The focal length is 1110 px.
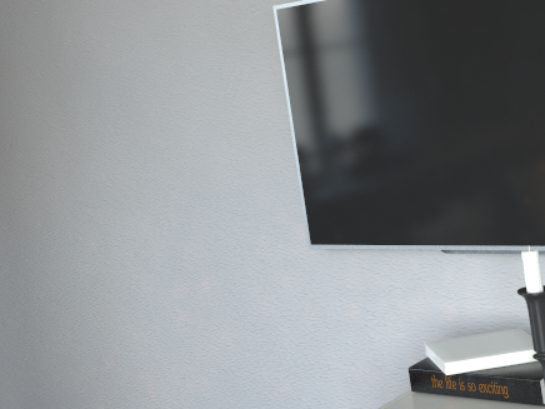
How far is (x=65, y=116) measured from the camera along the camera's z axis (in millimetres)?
3339

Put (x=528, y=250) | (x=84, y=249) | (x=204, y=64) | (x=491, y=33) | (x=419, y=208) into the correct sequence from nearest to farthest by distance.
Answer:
(x=528, y=250), (x=491, y=33), (x=419, y=208), (x=204, y=64), (x=84, y=249)

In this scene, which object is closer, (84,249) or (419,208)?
(419,208)

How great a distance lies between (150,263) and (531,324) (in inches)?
57.4

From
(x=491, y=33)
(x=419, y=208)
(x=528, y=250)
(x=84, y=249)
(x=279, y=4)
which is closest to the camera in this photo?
(x=528, y=250)

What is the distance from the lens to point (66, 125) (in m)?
3.34

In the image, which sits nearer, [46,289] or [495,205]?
[495,205]

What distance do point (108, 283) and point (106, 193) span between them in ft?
0.92

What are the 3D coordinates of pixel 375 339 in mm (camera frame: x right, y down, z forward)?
(246, 324, 2771)

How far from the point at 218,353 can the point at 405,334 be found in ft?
2.05

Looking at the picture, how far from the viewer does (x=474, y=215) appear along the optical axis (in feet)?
8.15

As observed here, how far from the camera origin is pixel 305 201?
277cm

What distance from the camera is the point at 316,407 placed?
115 inches

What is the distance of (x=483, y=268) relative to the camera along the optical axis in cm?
255

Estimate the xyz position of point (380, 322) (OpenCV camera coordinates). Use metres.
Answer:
(0.26, 0.28, 2.75)

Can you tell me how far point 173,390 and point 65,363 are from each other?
478 mm

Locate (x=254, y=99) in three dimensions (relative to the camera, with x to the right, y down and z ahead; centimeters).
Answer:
(-5, -27, 286)

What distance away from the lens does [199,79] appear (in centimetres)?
296

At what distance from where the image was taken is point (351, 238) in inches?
107

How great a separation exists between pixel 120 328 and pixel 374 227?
1040 millimetres

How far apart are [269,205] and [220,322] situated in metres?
0.40

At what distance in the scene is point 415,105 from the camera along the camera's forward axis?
8.27ft

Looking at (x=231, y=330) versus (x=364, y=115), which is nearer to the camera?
(x=364, y=115)
